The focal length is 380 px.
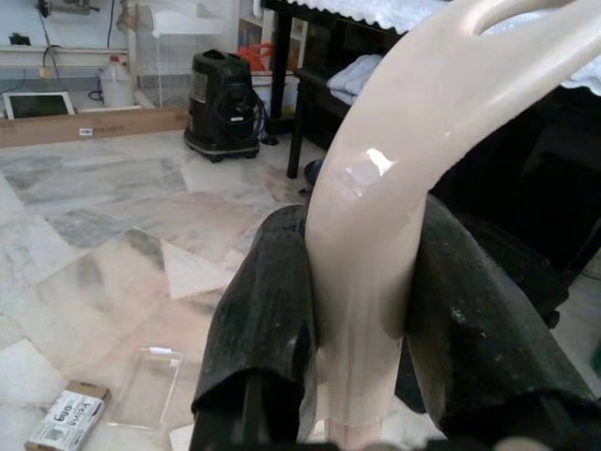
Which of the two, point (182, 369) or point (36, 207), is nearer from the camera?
point (182, 369)

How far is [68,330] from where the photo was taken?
0.879 metres

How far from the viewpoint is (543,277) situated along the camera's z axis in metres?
0.902

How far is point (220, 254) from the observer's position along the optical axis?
3.799ft

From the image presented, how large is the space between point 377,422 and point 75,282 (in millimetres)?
1078

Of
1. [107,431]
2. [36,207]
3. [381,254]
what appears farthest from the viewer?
[36,207]

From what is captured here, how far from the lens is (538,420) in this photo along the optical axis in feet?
0.251

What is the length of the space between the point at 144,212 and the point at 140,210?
0.018m

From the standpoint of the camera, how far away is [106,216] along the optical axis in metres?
1.222

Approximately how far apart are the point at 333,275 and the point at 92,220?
1.312 metres

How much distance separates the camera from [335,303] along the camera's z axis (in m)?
0.071

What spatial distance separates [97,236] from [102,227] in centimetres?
4.3

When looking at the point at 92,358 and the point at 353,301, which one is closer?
the point at 353,301

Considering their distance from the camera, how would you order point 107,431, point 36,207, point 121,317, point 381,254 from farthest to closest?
1. point 36,207
2. point 121,317
3. point 107,431
4. point 381,254

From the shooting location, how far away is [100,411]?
2.393 ft

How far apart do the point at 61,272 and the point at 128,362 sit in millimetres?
357

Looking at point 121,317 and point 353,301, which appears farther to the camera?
point 121,317

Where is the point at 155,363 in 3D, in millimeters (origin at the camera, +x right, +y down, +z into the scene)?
(-321, 318, 842)

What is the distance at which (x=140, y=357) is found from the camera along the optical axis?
0.848 meters

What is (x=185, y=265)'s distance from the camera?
1096 millimetres

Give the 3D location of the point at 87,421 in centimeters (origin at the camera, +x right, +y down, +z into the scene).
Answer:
(-38.7, 36.7, 69.3)

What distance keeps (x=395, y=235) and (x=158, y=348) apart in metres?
0.925

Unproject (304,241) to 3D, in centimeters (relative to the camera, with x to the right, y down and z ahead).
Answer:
(0.1, 0.4, 7.2)
